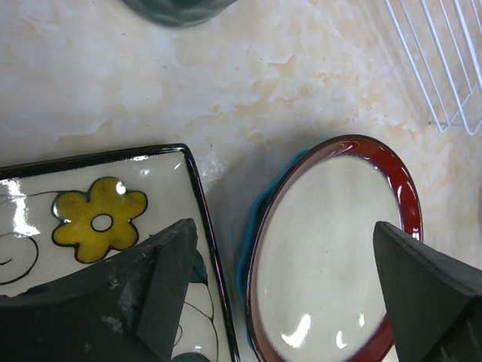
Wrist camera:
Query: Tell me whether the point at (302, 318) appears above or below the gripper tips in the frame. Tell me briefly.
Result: In the frame, the point at (302, 318) is below the gripper tips.
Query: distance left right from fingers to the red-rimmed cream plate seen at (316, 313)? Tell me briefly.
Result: That's 2.7 cm to the right.
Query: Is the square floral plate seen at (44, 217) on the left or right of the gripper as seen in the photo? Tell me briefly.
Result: Confirmed: left.
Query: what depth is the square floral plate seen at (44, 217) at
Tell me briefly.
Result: The depth is 16.8 cm.
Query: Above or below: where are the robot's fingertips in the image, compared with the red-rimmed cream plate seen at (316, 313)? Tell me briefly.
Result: In the image, the robot's fingertips are above the red-rimmed cream plate seen at (316, 313).
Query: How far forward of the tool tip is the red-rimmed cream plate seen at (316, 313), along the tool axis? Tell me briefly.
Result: About 1.2 cm.
